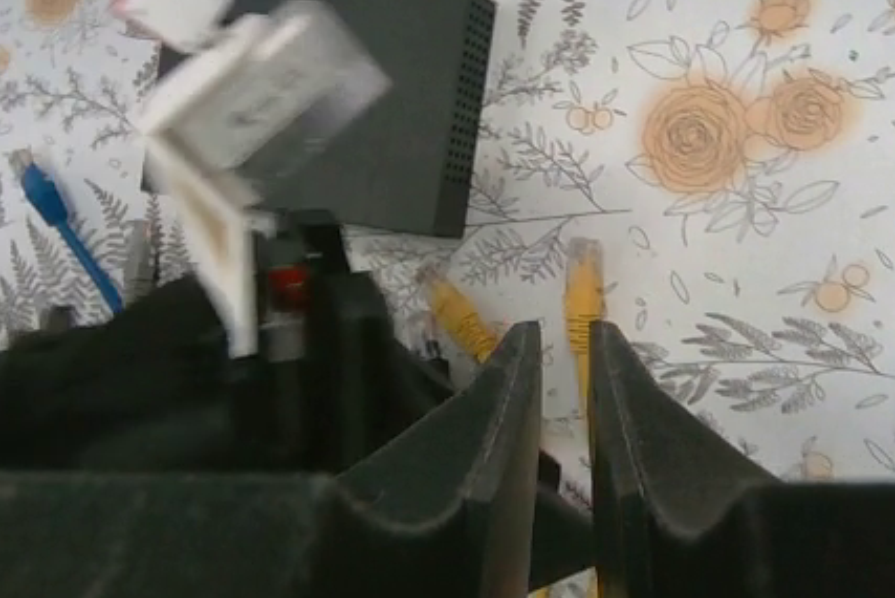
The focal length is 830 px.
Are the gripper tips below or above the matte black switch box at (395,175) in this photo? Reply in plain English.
In the photo, the gripper tips are below the matte black switch box at (395,175).
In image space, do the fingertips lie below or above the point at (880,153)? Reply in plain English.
In the image, the fingertips are below the point at (880,153).
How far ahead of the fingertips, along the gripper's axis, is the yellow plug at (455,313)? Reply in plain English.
0.113 m ahead.
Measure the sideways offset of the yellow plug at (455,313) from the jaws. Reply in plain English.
Roughly 0.047 m to the left.
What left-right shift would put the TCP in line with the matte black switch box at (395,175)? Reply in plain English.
My estimate is 0.069 m to the left.
